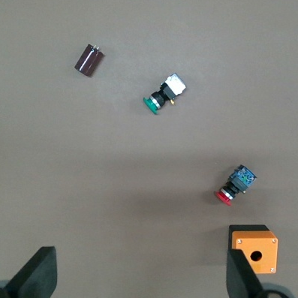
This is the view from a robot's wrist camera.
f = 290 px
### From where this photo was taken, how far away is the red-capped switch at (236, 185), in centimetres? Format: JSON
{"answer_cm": 54.5}

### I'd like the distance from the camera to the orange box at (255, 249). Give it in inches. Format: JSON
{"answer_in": 20.7}

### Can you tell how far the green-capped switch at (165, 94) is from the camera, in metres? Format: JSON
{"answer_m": 0.528}

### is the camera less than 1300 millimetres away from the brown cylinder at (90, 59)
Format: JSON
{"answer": true}

